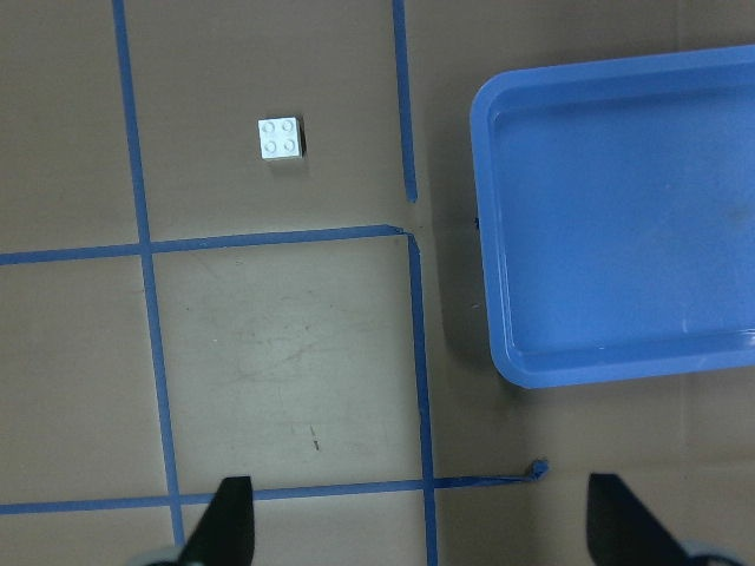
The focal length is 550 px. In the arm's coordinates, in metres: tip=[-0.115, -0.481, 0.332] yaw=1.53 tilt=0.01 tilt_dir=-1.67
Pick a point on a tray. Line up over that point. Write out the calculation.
Tray: pixel (615, 165)
Spot straight below the gripper: (399, 308)
Error right in the picture ≈ 0.191 m
Error up in the picture ≈ 0.126 m
Picture right, in the arm's axes = (cos(yaw), sin(yaw)) = (cos(1.53), sin(1.53)) = (0.041, 0.999)
Picture up, in the arm's axes = (-sin(yaw), cos(yaw)) = (-0.999, 0.041)
Move = error right * picture right + error up * picture up = 0.191 * (0.041, 0.999) + 0.126 * (-0.999, 0.041) = (-0.118, 0.196) m
New position = tip + move = (-0.115, -0.481) + (-0.118, 0.196) = (-0.233, -0.285) m
Length of the move = sqrt((-0.118)^2 + 0.196^2) = 0.229 m
Already lined up (within 0.02 m)? 0.229 >= 0.02, so no
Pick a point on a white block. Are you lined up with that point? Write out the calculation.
White block: pixel (278, 132)
Spot straight below the gripper: (399, 308)
Error right in the picture ≈ -0.101 m
Error up in the picture ≈ 0.156 m
Picture right, in the arm's axes = (cos(yaw), sin(yaw)) = (cos(1.53), sin(1.53)) = (0.041, 0.999)
Picture up, in the arm's axes = (-sin(yaw), cos(yaw)) = (-0.999, 0.041)
Move = error right * picture right + error up * picture up = -0.101 * (0.041, 0.999) + 0.156 * (-0.999, 0.041) = (-0.160, -0.095) m
New position = tip + move = (-0.115, -0.481) + (-0.160, -0.095) = (-0.275, -0.576) m
Length of the move = sqrt((-0.160)^2 + (-0.095)^2) = 0.186 m
Lined up (within 0.02 m)? 0.186 >= 0.02, so no
